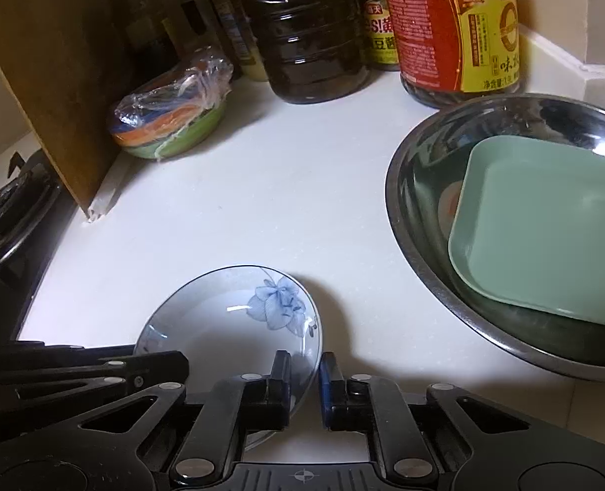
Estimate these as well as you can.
> Please report the distance between the lens and the surface at 223,151. Use m.
0.348 meters.
> Find how much deeper the surface at 104,340 is than the surface at 182,327 in this image. Use m.
0.046 meters.
> For the surface at 270,204 and the surface at 101,129, which is farther from the camera?
The surface at 101,129.
> Which is the closer of the two, the surface at 63,40 or the surface at 468,342?
The surface at 468,342.
> Roughly how far is the surface at 182,327 from the surface at 468,342 in the actual scene (m)?
0.142 meters.
> Roughly how far is the surface at 104,340 from the surface at 270,204 in the actual scene (m)?
0.154 meters.
